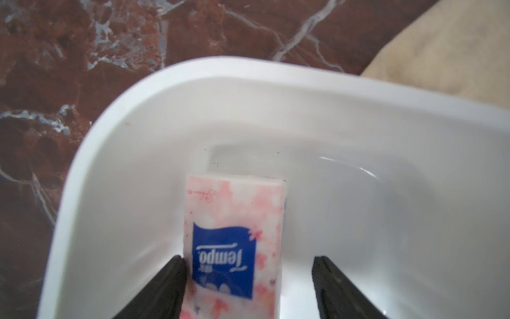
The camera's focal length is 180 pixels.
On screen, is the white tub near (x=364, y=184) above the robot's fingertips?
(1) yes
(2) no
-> (1)
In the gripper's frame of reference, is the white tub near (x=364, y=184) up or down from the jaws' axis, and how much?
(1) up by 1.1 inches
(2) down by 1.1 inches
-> (1)
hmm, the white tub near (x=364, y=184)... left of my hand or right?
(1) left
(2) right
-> (2)
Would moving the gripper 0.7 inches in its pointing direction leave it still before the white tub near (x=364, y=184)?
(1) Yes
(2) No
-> (1)
